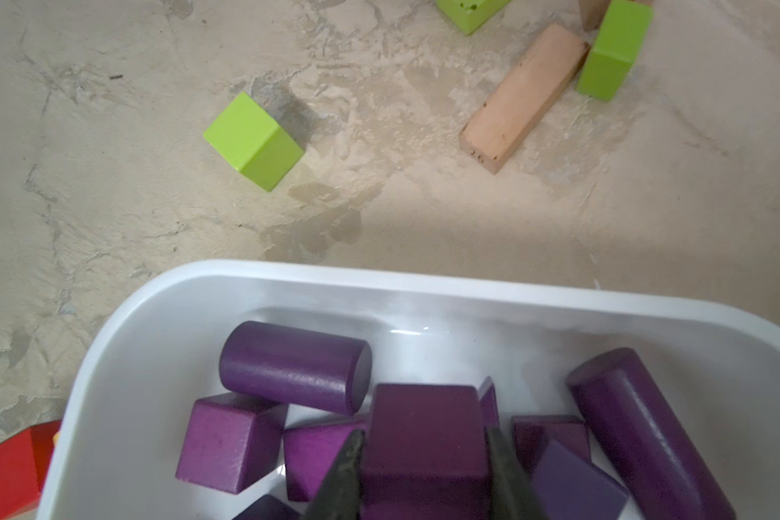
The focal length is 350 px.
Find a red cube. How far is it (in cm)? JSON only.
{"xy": [11, 467], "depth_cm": 15.9}
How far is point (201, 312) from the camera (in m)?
0.148
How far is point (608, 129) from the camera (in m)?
0.185
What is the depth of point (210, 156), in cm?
21.5
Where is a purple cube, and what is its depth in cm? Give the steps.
Pixel: (235, 426)
Opposite edges: (186, 432), (278, 453)
Size in pixels = √((278 - 186)² + (453 - 432)²) = 94 px
Real size ≈ 4.0 cm
Depth = focal length · real size / size in pixels = 350 · 4.0 / 94 = 14.9 cm
